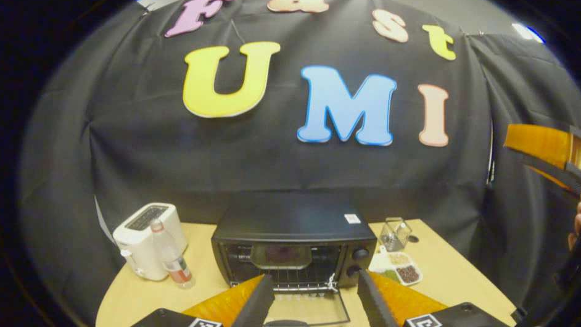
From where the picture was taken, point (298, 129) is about 658 millimetres away.
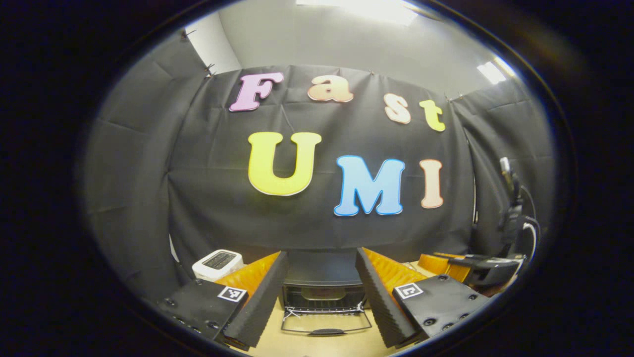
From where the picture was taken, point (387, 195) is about 731 millimetres away.
